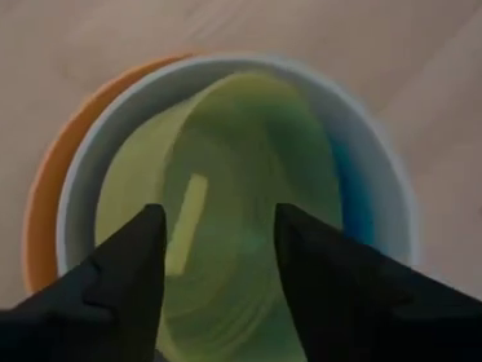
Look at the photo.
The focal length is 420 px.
Compared with the fingertips, the orange bowl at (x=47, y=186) sits off to the side by 75 mm left.
Along the tool axis, the orange bowl sits beyond the tool tip by 79 mm.
